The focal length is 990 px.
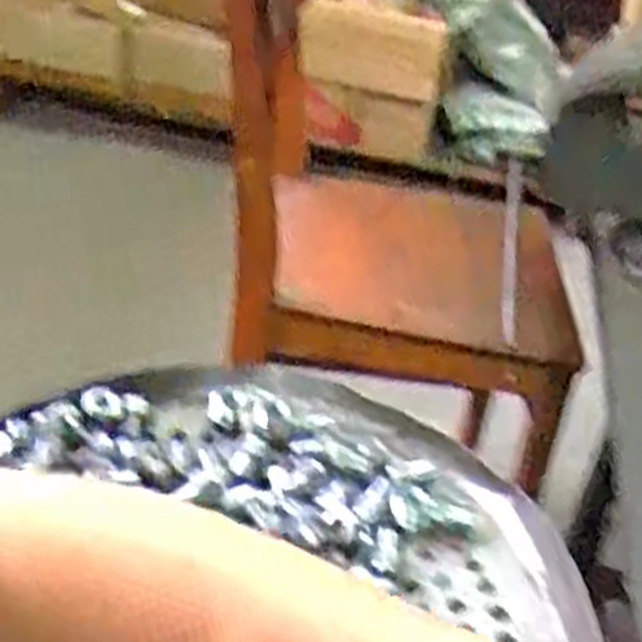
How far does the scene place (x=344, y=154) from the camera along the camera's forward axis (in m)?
2.541

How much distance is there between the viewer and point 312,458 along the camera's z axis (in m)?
0.640

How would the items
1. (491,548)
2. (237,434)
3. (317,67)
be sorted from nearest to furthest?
(491,548)
(237,434)
(317,67)

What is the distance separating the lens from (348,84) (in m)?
2.315

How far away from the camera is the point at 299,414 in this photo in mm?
675

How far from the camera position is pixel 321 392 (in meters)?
0.697

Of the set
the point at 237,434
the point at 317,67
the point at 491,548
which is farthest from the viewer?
the point at 317,67

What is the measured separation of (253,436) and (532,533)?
18.5 cm

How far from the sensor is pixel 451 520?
24.01 inches

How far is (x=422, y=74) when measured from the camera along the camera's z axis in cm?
232.2

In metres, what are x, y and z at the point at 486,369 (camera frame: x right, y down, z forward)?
(0.178, 0.052, 1.065)

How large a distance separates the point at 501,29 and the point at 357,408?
5.798 feet

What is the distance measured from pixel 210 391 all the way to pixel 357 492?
0.425ft

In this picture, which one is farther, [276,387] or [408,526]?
[276,387]

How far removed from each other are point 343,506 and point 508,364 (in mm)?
484

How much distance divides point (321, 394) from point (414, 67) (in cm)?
176.5

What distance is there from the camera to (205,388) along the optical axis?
694 mm

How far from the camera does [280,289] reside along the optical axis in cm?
98.2

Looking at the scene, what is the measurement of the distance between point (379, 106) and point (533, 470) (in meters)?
1.432

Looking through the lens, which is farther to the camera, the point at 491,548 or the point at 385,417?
the point at 385,417

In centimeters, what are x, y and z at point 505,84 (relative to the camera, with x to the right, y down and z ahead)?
(45.6, -58.4, 241.3)

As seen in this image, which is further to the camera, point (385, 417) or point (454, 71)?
point (454, 71)

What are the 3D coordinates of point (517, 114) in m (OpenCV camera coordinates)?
(0.502, -0.528, 2.499)
